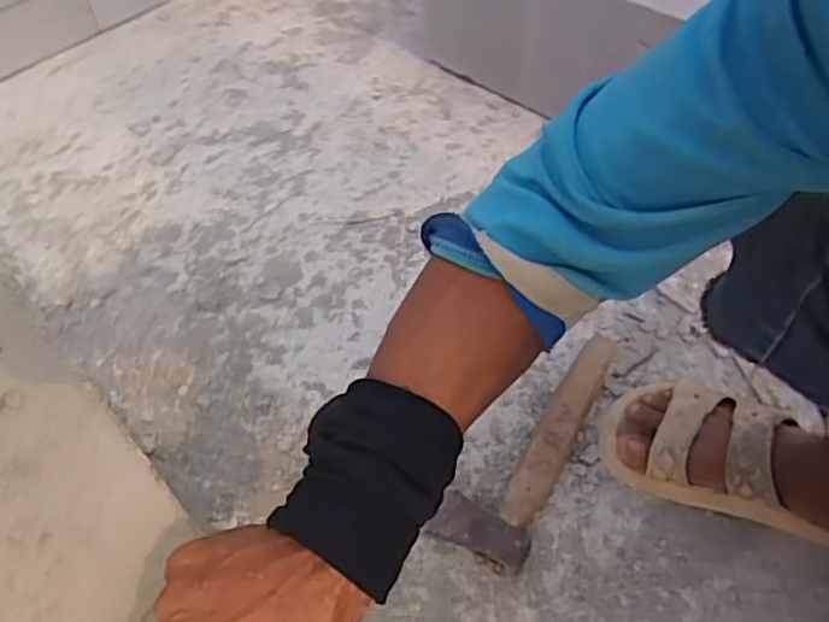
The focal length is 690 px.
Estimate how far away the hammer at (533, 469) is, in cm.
65.8
